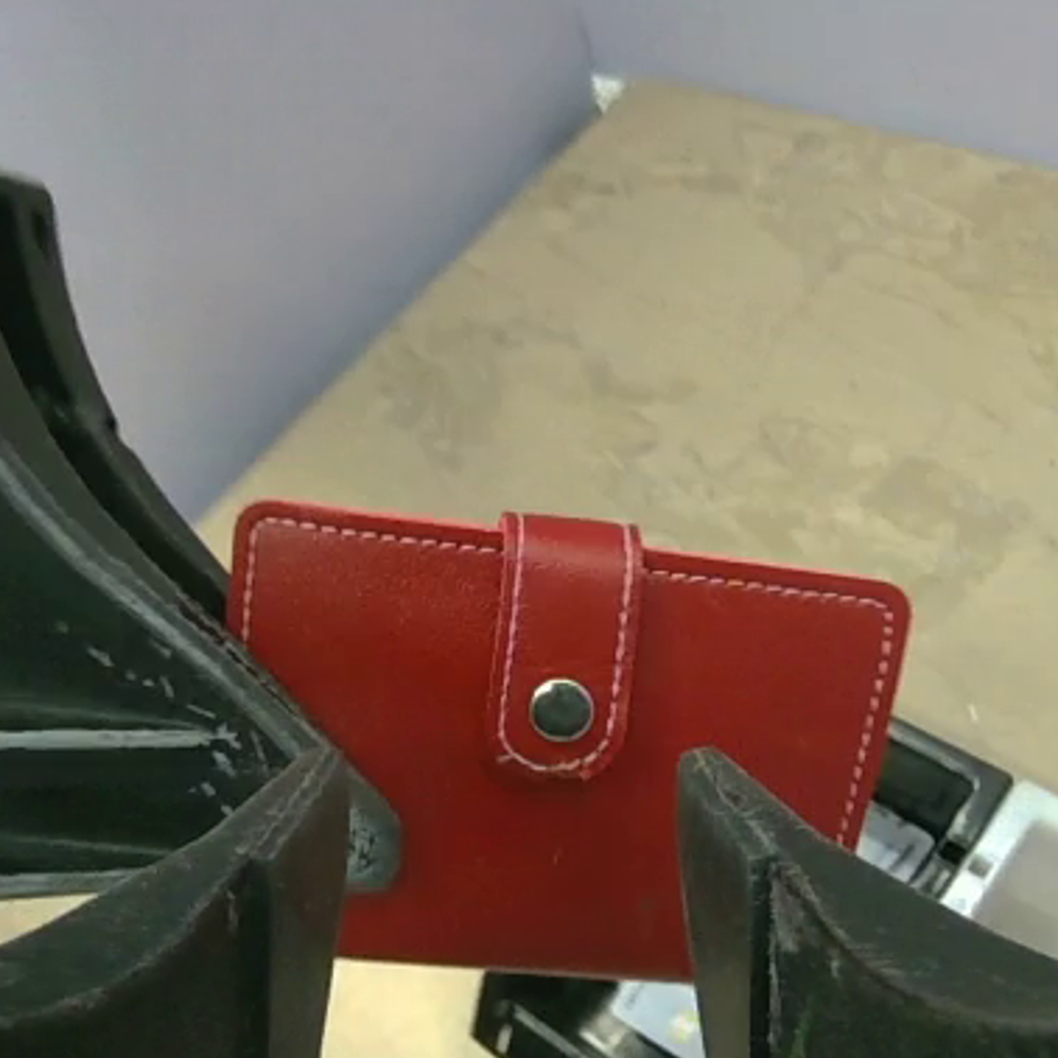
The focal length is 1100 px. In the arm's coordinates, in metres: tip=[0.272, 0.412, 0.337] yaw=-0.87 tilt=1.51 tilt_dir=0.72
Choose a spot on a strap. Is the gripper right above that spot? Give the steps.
Strap: at (572, 577)
Going straight down, the gripper lands at: (576, 875)
Offset right in the picture ≈ 0.010 m
Offset up in the picture ≈ 0.030 m
Picture right, in the arm's axes = (cos(yaw), sin(yaw)) = (cos(-0.87), sin(-0.87)) = (0.645, -0.764)
Picture up, in the arm's axes = (-sin(yaw), cos(yaw)) = (0.764, 0.645)
Move = offset right * picture right + offset up * picture up = 0.010 * (0.645, -0.764) + 0.030 * (0.764, 0.645) = (0.029, 0.012) m
Target = tip + move = (0.272, 0.412) + (0.029, 0.012) = (0.301, 0.424) m
Length of the move = sqrt(0.029^2 + 0.012^2) = 0.031 m
Lined up (within 0.02 m)? 0.031 >= 0.02, so no
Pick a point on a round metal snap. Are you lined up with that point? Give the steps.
Round metal snap: at (561, 698)
Going straight down, the gripper lands at: (576, 875)
Offset right in the picture ≈ 0.004 m
Offset up in the picture ≈ 0.017 m
Picture right, in the arm's axes = (cos(yaw), sin(yaw)) = (cos(-0.87), sin(-0.87)) = (0.645, -0.764)
Picture up, in the arm's axes = (-sin(yaw), cos(yaw)) = (0.764, 0.645)
Move = offset right * picture right + offset up * picture up = 0.004 * (0.645, -0.764) + 0.017 * (0.764, 0.645) = (0.016, 0.008) m
Target = tip + move = (0.272, 0.412) + (0.016, 0.008) = (0.288, 0.420) m
Length of the move = sqrt(0.016^2 + 0.008^2) = 0.018 m
Lined up (within 0.02 m)? 0.018 < 0.02, so yes
